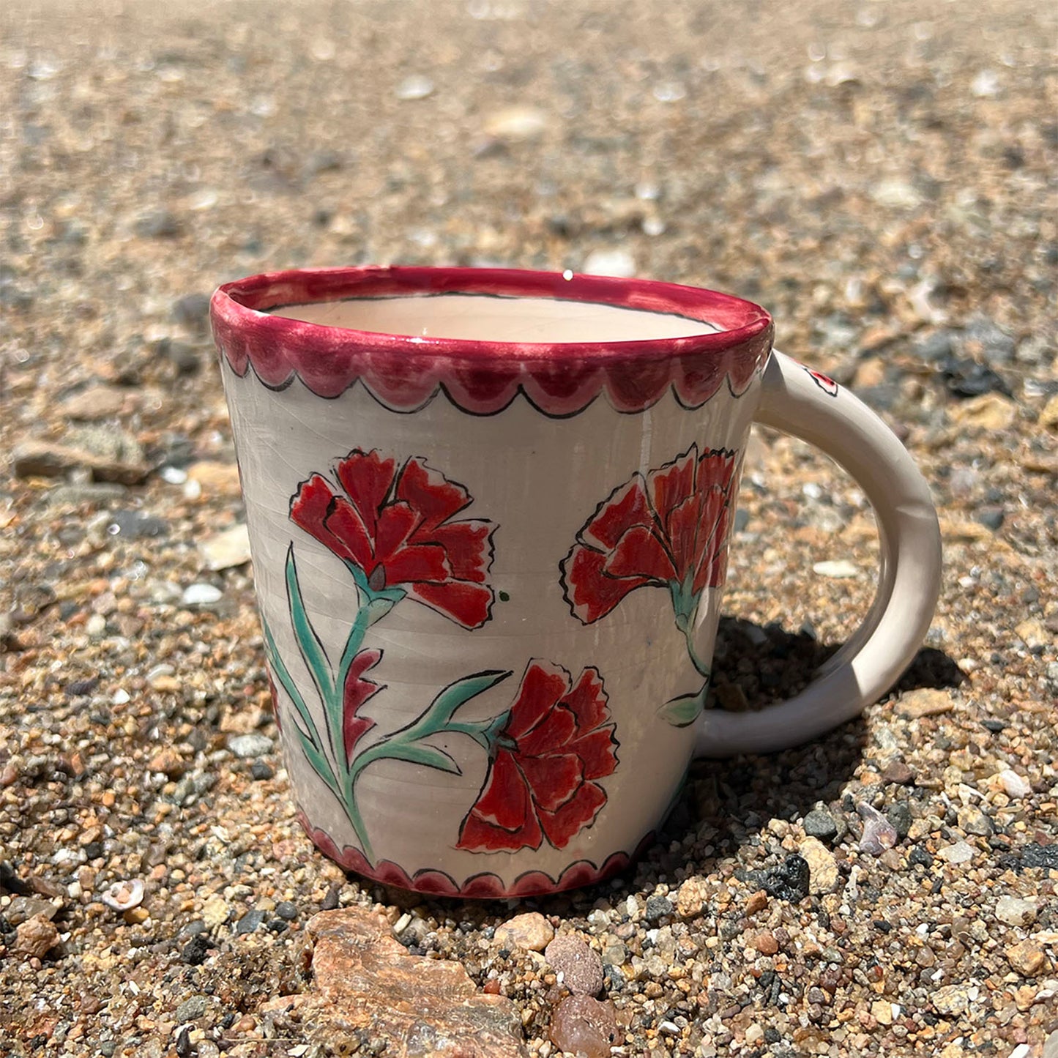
Input: Longest side of the brown rock at (75, 459) — how long (millimeters)? Format: JSON
Output: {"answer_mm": 32}
Input: Does the ceramic mug at (523, 553) fit in 200 millimetres of space side to side? Format: JSON
Output: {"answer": true}
Input: Looking at this photo, what's the depth of the dark pebble at (971, 378) (millimeters)? Format: JSON
Output: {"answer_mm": 410}
